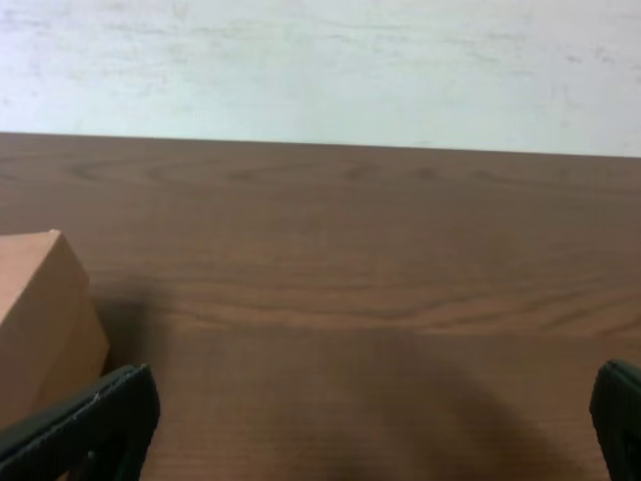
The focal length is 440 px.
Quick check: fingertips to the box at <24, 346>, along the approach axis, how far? 9.2 centimeters.
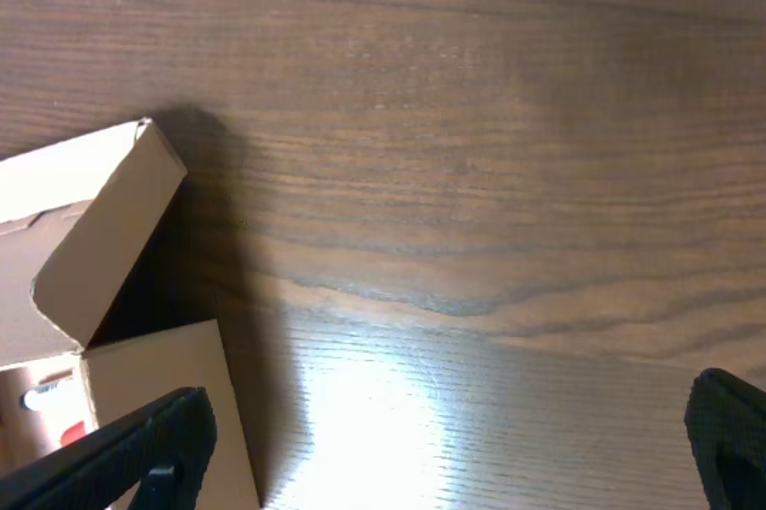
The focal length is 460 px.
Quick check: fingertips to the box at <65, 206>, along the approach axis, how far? 22.3 centimeters.
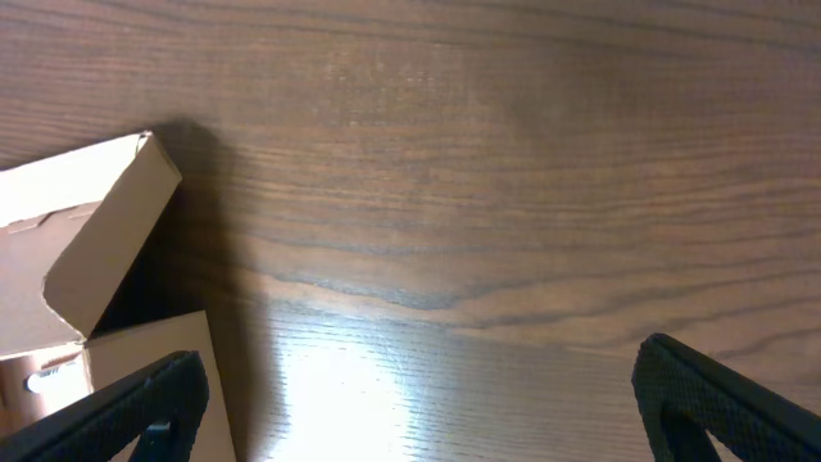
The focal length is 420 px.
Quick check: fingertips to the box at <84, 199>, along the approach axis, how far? 21.9 centimeters.
